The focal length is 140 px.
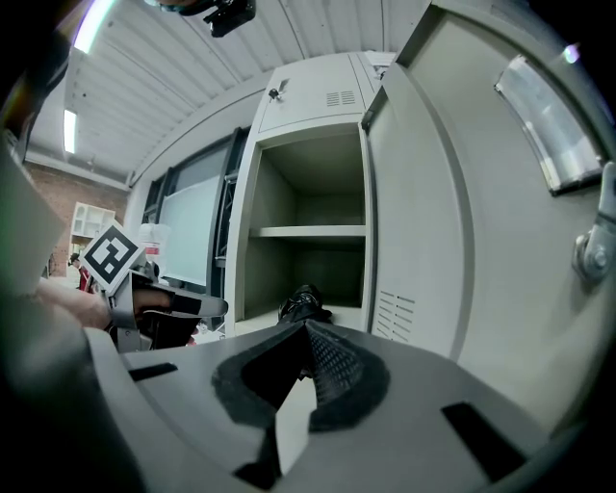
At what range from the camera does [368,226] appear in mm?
213

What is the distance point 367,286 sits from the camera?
201 millimetres

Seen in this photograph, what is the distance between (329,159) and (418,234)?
0.331m

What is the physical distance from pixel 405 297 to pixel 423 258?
48 mm

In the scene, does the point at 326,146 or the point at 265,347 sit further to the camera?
the point at 326,146

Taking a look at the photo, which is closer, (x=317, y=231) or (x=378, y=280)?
(x=378, y=280)

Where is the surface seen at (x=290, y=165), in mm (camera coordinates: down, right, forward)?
(-239, -54, 399)

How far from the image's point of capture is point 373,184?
8.71 inches

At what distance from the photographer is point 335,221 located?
0.603 m

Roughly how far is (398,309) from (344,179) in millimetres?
446

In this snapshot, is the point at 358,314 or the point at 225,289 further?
the point at 358,314

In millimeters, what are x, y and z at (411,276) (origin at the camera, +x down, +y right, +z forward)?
(32, 107, 131)

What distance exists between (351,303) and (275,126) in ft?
1.858

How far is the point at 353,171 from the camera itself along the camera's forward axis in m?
0.416

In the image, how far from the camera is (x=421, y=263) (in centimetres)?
11.8

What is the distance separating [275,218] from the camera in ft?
1.460

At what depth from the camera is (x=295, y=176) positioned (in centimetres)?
46.9
